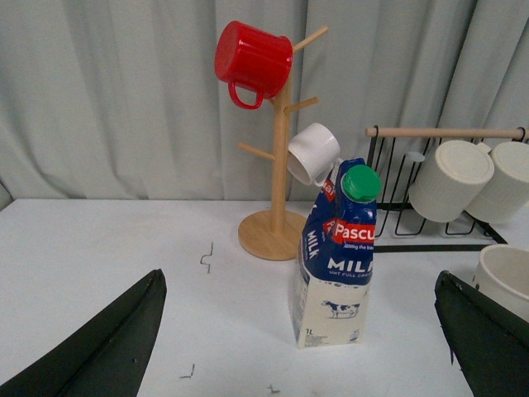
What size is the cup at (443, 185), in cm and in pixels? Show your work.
True span ≈ 12.7 cm
Edges: (419, 213), (481, 143)
Span in pixels = √((481 − 419)² + (213 − 143)²) = 94 px
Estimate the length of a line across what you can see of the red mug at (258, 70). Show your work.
True span ≈ 8.8 cm
Edges: (215, 56), (286, 79)
Span in pixels = √((286 − 215)² + (79 − 56)²) = 75 px
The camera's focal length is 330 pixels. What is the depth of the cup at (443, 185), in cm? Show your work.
Depth = focal length × true span / span in pixels = 330 × 12.7 / 94 = 44.6 cm
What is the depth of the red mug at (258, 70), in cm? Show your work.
Depth = focal length × true span / span in pixels = 330 × 8.8 / 75 = 38.7 cm
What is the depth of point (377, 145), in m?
0.523
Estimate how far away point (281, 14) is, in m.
0.438
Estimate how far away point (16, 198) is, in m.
0.636
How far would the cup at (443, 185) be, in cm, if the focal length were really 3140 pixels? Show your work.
Depth = focal length × true span / span in pixels = 3140 × 12.7 / 94 = 424.2 cm
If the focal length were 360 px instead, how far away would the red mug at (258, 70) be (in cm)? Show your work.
Depth = focal length × true span / span in pixels = 360 × 8.8 / 75 = 42.2 cm
